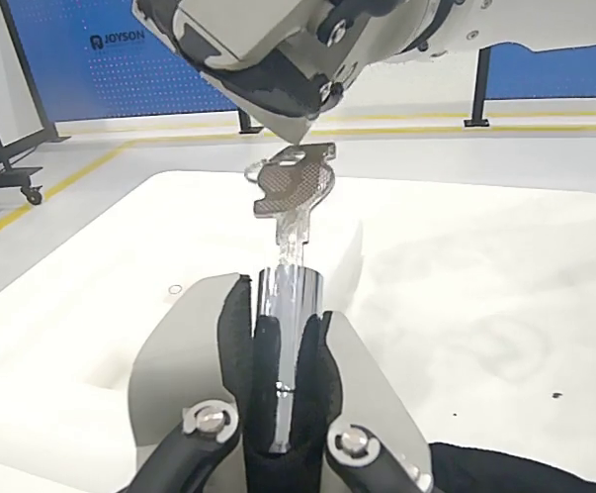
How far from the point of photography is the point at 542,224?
0.515 m

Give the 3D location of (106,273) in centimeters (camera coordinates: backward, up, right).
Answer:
(-38.0, -2.1, -15.5)

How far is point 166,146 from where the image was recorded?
10.708 ft

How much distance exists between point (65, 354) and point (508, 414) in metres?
0.285

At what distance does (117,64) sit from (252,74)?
11.751ft

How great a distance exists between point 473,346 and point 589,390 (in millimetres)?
78

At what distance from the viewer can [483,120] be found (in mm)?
2906

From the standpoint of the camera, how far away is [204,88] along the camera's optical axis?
3.260 meters

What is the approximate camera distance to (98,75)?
3.378 m

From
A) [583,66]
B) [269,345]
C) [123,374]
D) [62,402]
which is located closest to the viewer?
[269,345]

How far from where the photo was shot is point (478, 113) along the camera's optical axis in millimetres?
2879

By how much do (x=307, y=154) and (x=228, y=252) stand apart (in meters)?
0.275

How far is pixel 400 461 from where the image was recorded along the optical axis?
3.22 inches

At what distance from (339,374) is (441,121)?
10.434 feet

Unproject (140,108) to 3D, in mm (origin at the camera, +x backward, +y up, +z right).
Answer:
(-3443, 959, -1100)

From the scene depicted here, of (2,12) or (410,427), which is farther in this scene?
(2,12)

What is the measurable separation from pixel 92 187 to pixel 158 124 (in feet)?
3.474

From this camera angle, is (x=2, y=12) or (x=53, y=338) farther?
(x=2, y=12)

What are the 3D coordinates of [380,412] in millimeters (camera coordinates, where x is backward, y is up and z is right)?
(-94, -34, 17)

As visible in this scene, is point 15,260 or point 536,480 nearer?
point 536,480

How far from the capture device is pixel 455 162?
248.0 centimetres

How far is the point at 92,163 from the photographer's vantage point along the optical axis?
304.3 cm

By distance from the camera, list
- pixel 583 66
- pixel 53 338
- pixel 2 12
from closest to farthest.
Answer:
pixel 53 338, pixel 583 66, pixel 2 12
